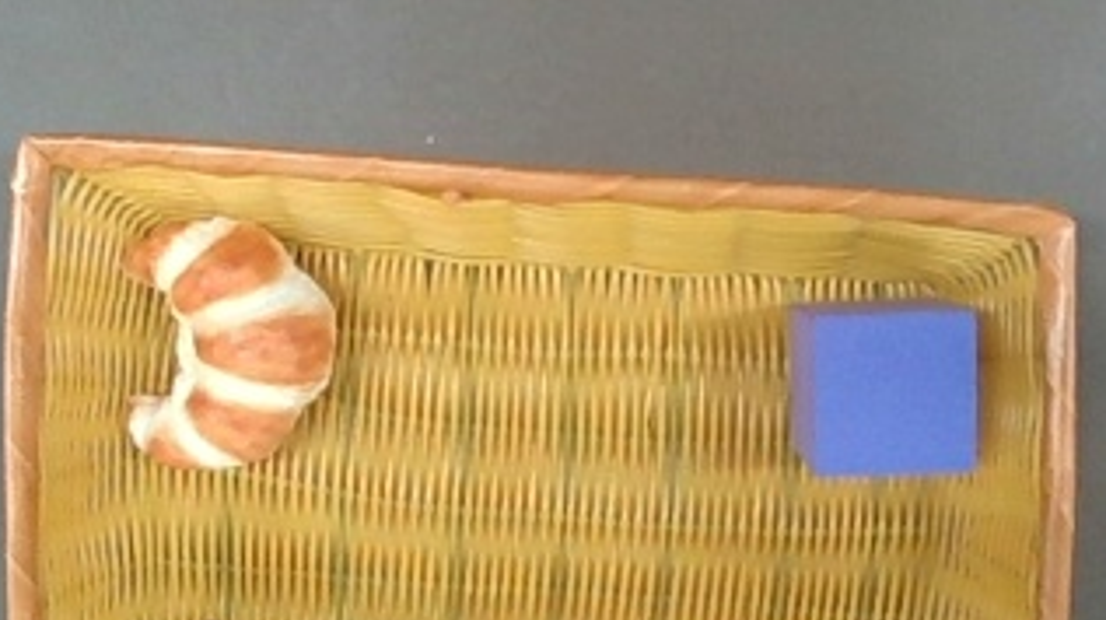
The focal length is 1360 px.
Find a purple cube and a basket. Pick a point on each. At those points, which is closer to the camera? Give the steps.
Purple cube: at (883, 369), depth: about 49.5 cm
Basket: at (540, 481), depth: about 56.2 cm
Depths: 49.5 < 56.2
Closer: purple cube
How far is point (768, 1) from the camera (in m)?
0.56
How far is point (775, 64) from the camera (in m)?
0.56
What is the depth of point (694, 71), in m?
0.56
